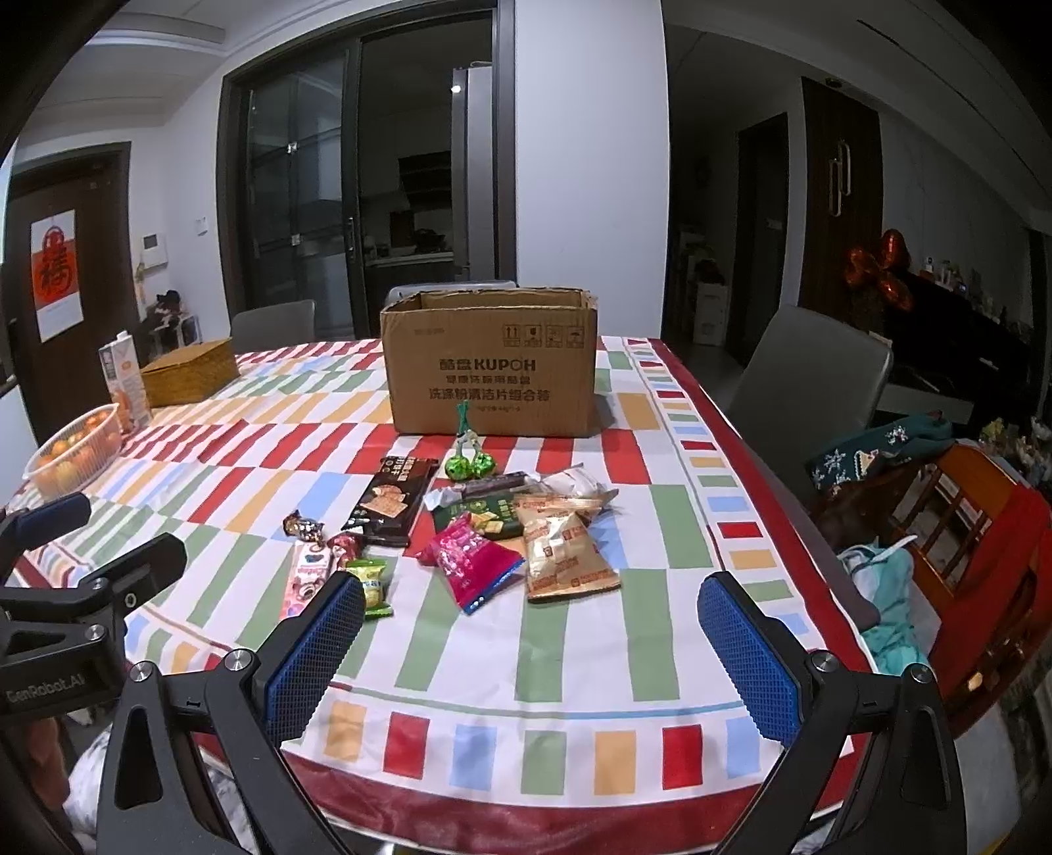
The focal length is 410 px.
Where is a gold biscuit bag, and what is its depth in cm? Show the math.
Location: (564, 562)
Opposite edges: (562, 512), (574, 594)
Size in the image = √((574 - 562)² + (594 - 512)²) = 83 px
Real size ≈ 5.9 cm
Depth = focal length × real size / size in the image = 410 × 5.9 / 83 = 29.1 cm
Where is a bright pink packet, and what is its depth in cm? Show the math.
Location: (477, 565)
Opposite edges: (440, 532), (496, 588)
Size in the image = √((496 - 440)² + (588 - 532)²) = 79 px
Real size ≈ 5.6 cm
Depth = focal length × real size / size in the image = 410 × 5.6 / 79 = 29.1 cm
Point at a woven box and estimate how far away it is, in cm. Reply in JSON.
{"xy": [188, 375], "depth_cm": 58.9}
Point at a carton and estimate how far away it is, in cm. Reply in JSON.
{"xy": [517, 351], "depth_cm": 40.8}
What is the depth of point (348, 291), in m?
1.69
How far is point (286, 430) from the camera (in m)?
0.49
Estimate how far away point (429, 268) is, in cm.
337.3
